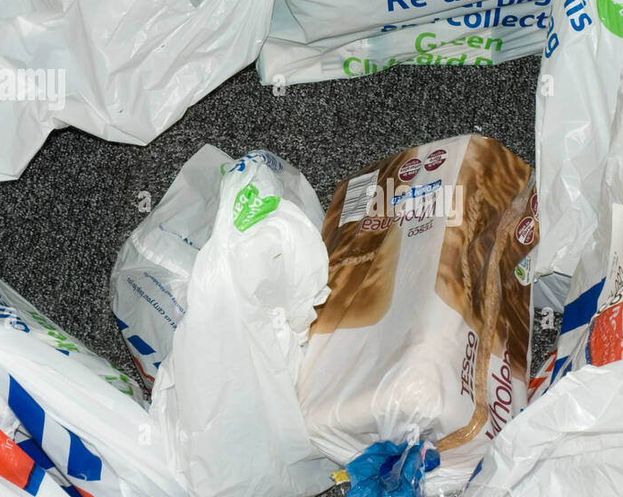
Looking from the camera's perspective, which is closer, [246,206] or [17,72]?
[246,206]

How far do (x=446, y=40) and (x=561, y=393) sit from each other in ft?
1.86

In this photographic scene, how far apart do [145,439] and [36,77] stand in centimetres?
42

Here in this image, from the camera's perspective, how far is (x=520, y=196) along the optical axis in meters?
1.10

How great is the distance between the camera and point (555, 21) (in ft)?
3.38

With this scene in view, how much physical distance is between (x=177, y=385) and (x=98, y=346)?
0.93ft

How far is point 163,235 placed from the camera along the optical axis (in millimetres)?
1089

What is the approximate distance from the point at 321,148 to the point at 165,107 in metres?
0.20

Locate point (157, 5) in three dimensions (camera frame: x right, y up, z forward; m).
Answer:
(-0.16, 0.26, 1.14)

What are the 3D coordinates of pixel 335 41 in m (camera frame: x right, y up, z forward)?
(0.03, 0.24, 1.24)

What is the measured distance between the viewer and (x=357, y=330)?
99 centimetres

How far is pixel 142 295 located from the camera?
1.08 m

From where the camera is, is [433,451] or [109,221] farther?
[109,221]

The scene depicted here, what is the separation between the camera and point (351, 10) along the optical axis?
1170mm

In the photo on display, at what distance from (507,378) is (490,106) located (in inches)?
16.1

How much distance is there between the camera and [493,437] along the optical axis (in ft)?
3.16

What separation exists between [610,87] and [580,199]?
4.4 inches

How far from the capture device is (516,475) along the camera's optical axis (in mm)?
869

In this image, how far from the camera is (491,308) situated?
1.01 metres

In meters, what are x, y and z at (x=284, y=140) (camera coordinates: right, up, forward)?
(-0.03, 0.13, 1.29)

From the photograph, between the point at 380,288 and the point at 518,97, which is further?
the point at 518,97
